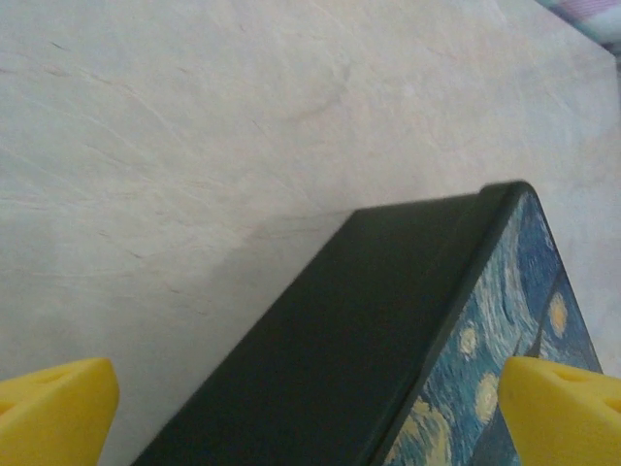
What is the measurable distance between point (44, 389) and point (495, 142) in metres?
0.33

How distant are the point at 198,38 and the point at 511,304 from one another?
15.6 centimetres

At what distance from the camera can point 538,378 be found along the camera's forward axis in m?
0.08

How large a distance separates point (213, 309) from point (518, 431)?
0.358 ft

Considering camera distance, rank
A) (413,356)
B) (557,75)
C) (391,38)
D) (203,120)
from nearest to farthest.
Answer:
(413,356) → (203,120) → (391,38) → (557,75)

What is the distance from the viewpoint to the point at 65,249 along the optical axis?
0.400ft

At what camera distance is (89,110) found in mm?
128

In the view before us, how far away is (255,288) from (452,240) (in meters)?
0.08

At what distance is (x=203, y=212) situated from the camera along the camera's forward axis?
5.96 inches

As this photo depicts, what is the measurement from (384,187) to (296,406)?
5.65 inches

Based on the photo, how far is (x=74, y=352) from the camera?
12.2cm

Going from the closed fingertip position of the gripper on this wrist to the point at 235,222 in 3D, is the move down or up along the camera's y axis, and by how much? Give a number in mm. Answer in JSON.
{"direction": "up", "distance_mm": 40}

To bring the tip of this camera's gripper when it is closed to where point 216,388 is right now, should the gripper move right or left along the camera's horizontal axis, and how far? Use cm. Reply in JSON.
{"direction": "left", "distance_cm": 3.3}

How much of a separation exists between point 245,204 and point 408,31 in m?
0.17

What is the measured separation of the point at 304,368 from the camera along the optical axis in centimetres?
12.1

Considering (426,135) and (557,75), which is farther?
(557,75)

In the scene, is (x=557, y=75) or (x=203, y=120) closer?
(x=203, y=120)

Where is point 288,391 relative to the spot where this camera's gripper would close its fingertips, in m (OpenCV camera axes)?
(-0.006, 0.013, 0.023)

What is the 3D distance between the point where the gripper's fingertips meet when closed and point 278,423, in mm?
25

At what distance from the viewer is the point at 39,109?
0.392 feet

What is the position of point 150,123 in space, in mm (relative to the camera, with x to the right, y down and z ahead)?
(-57, -41, 141)

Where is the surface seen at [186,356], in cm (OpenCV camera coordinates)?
(-4.5, 4.7, 14.4)

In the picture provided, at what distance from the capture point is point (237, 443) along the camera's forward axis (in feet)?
0.36

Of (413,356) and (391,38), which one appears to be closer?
(413,356)

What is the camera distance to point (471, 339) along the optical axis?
0.365 ft

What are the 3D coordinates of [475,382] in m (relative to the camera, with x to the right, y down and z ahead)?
(0.051, 0.044, 0.112)

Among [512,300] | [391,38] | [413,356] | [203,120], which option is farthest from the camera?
[391,38]
